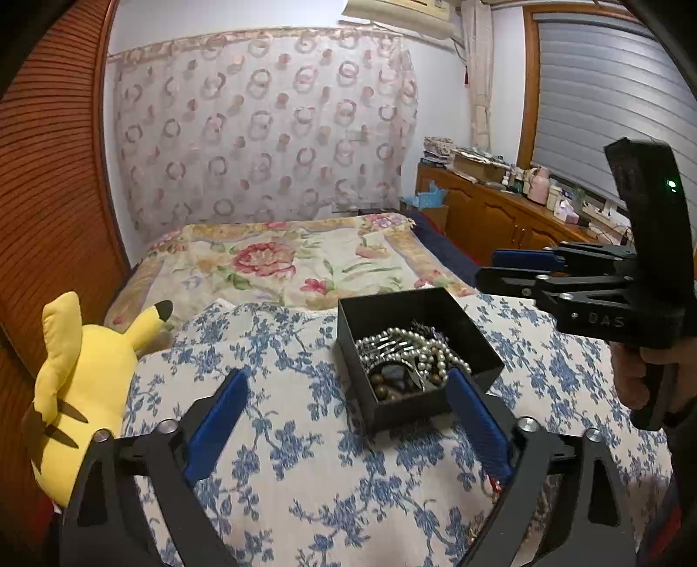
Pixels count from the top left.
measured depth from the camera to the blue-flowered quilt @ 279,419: 222 mm
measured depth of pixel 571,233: 956 mm
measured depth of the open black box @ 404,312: 305 mm
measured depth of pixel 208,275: 898 mm
